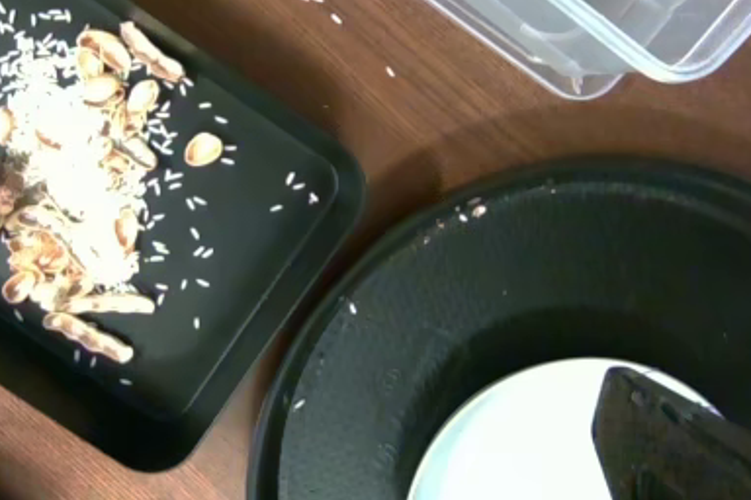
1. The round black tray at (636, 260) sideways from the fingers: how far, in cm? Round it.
Should be 18 cm right.
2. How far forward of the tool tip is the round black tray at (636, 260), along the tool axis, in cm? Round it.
About 21 cm.
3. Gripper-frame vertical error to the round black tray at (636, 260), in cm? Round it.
Shift 11 cm down.
